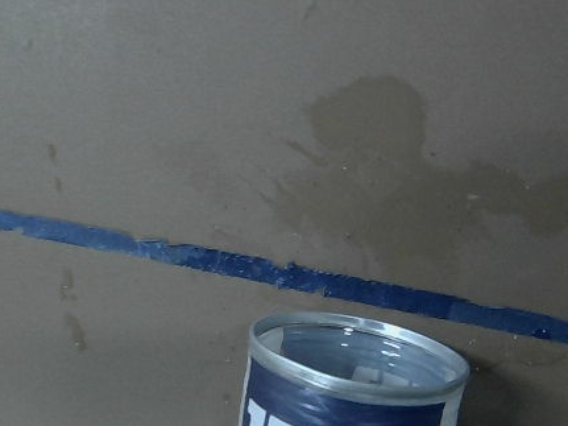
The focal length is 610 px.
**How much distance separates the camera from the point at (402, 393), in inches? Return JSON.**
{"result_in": 7.2}

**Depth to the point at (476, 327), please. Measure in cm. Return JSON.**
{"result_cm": 24.2}

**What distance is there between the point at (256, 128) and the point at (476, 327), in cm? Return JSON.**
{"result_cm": 11.9}

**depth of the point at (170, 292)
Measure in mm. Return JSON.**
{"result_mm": 266}

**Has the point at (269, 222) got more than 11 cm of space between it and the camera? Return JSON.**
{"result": true}

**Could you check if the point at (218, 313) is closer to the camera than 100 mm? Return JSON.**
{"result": false}

